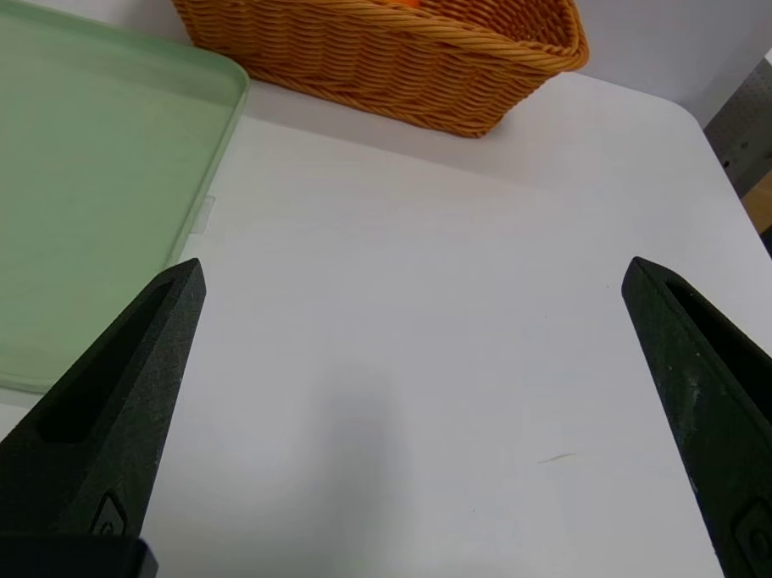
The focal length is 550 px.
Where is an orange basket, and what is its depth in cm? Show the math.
Pixel: (437, 64)
Edge pixels: (241, 64), (583, 64)
Size in the image = 583 - 241 = 342 px
True size ≈ 22.8 cm
Depth = focal length * true size / size in the image = 550 * 22.8 / 342 = 36.7 cm
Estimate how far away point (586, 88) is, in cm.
51.7
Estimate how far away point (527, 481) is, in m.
0.25
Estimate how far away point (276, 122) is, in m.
0.37
